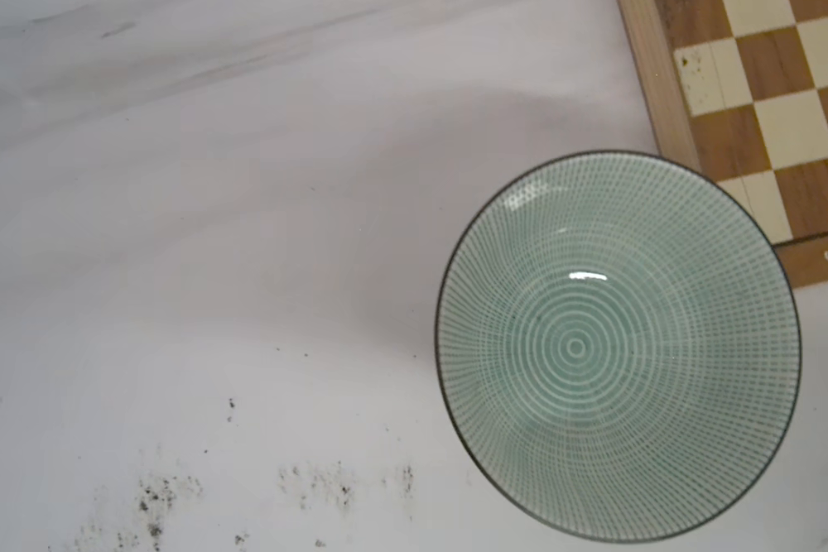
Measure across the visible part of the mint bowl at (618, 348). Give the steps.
Physical size ≈ 11.3 cm
Edge pixels: (618, 151), (618, 542)
Apparent size = 542 − 151 = 391 px
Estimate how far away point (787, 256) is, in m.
0.20
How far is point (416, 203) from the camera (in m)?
0.24
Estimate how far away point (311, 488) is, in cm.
22.0
